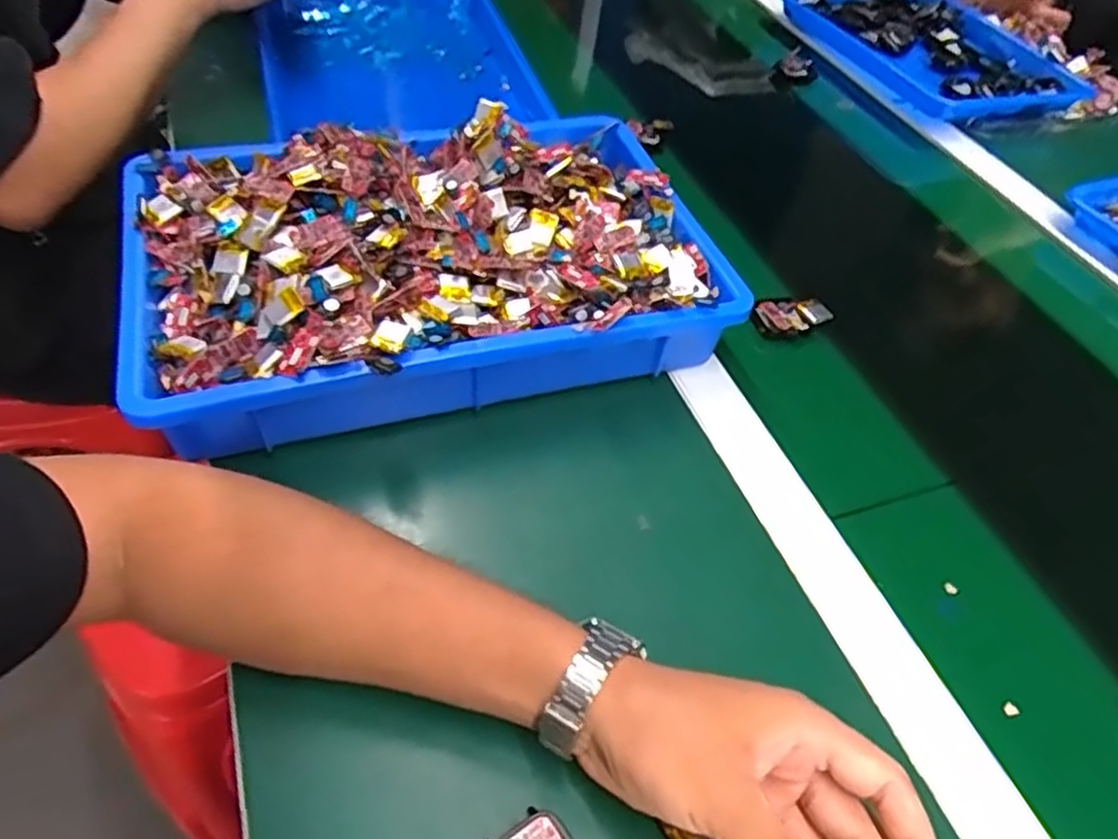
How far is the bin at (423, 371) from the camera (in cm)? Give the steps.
Endpoints: (118, 351), (752, 291)
Actual size ≈ 43.6 cm
Size in the image = sqrt((752 - 118)^2 + (351 - 291)^2) = 637 px
Focal length ≈ 750 px
Depth = focal length * actual size / size in the image = 750 * 43.6 / 637 = 51.3 cm
